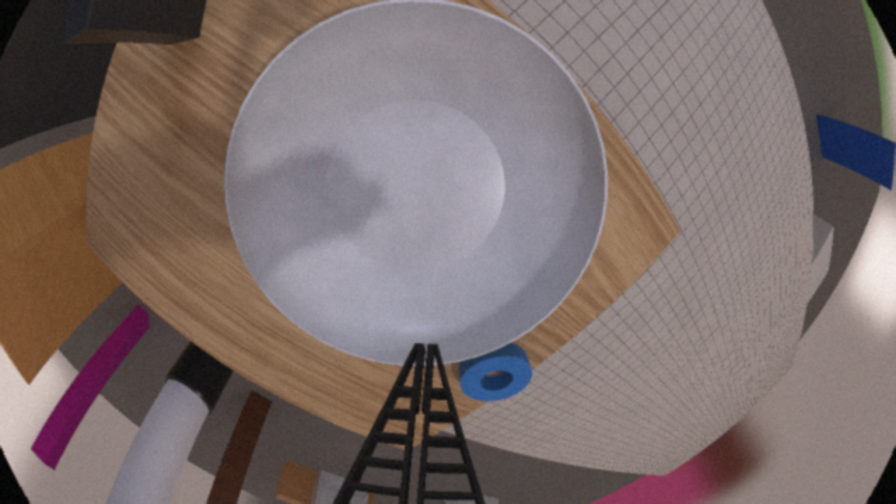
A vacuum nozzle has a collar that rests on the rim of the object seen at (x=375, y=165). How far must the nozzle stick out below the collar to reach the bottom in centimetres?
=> 4.8
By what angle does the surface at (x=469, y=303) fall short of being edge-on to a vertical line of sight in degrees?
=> 54
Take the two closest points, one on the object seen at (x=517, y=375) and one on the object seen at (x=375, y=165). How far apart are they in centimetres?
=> 5.6
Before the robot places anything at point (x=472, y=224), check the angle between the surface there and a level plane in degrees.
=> 0
